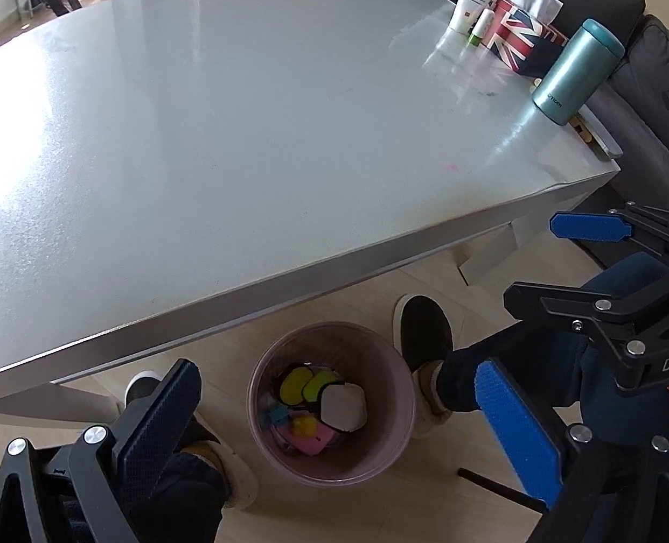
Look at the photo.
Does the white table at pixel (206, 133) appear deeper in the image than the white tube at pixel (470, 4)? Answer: no
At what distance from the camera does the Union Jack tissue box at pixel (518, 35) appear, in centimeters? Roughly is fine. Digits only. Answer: 35
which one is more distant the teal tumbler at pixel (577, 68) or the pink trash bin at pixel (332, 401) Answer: pink trash bin
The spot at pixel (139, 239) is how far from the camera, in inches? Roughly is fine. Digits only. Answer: 6
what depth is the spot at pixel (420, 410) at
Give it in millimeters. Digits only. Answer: 532
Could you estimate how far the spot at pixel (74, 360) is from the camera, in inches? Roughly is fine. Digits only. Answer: 5
